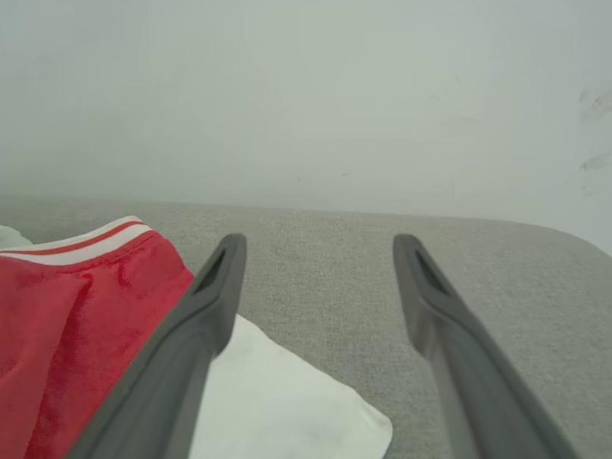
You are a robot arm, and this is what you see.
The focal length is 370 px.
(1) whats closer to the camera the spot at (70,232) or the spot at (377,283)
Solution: Depth-wise, of the spot at (70,232) and the spot at (377,283), the nearer is the spot at (377,283).
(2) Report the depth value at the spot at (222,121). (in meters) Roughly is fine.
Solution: The depth of the spot at (222,121) is 0.51m.
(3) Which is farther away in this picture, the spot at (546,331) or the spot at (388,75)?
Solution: For the spot at (546,331) versus the spot at (388,75), the deeper object is the spot at (388,75).
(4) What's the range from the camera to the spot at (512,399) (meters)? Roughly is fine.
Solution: The spot at (512,399) has a depth from the camera of 0.06m.
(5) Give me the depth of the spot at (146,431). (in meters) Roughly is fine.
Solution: In this image, the depth of the spot at (146,431) is roughly 0.06m.
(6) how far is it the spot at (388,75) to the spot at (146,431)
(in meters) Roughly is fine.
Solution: The estimated distance from the spot at (146,431) to the spot at (388,75) is 0.50m.
